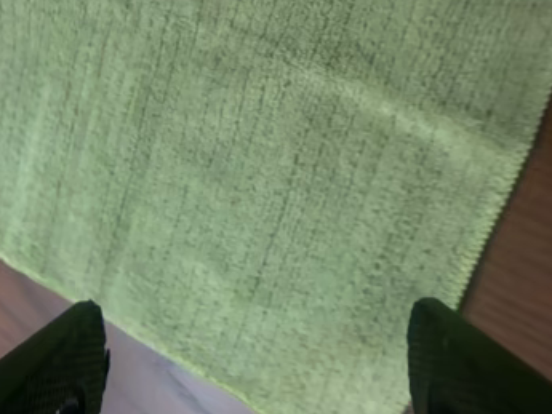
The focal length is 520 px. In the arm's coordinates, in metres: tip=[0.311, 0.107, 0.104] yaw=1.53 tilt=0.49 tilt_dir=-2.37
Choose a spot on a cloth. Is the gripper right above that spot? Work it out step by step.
Cloth: at (234, 53)
Going straight down, the gripper lands at: (357, 212)
Error right in the image ~ -0.051 m
Error up in the image ~ 0.062 m
Image right, in the arm's axes = (cos(yaw), sin(yaw)) = (cos(1.53), sin(1.53)) = (0.041, 0.999)
Image up, in the arm's axes = (-sin(yaw), cos(yaw)) = (-0.999, 0.041)
Move = error right * image right + error up * image up = -0.051 * (0.041, 0.999) + 0.062 * (-0.999, 0.041) = (-0.064, -0.048) m
New position = tip + move = (0.311, 0.107) + (-0.064, -0.048) = (0.247, 0.059) m
Length of the move = sqrt((-0.064)**2 + (-0.048)**2) = 0.080 m
Lined up (within 0.02 m)? 0.080 >= 0.02, so no
